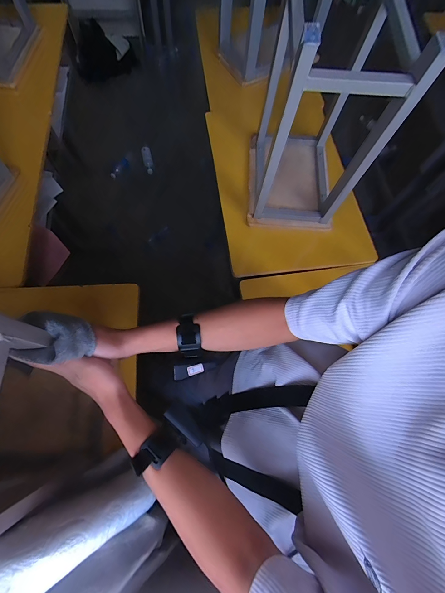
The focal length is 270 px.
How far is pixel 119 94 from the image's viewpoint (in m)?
1.600

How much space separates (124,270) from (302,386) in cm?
126.2

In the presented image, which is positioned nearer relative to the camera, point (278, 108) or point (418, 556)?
point (418, 556)

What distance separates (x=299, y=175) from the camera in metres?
0.753

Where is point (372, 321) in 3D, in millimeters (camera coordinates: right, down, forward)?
(158, 27, 290)

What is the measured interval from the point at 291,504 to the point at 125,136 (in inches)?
76.18

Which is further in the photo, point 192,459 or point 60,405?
point 60,405

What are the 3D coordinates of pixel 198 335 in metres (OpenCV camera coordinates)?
(-0.037, 0.059, 0.403)

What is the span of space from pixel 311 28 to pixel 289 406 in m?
0.542

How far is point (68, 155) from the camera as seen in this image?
5.071ft

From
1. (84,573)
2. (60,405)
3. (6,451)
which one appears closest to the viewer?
(84,573)

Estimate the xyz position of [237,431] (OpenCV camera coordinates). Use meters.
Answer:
(0.024, 0.235, 0.465)

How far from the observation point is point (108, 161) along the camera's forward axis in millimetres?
1624

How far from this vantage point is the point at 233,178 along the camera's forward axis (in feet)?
2.534

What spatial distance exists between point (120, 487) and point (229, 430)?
19.1cm

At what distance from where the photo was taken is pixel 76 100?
1527 millimetres

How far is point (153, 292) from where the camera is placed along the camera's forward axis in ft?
4.827

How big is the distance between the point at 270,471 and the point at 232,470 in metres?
0.081

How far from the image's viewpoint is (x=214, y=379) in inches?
21.55

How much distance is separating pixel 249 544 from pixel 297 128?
3.911ft

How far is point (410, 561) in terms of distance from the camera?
0.210 m

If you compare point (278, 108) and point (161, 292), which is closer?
point (278, 108)

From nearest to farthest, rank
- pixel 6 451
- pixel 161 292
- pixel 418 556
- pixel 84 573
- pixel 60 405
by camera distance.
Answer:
pixel 418 556 → pixel 84 573 → pixel 6 451 → pixel 60 405 → pixel 161 292
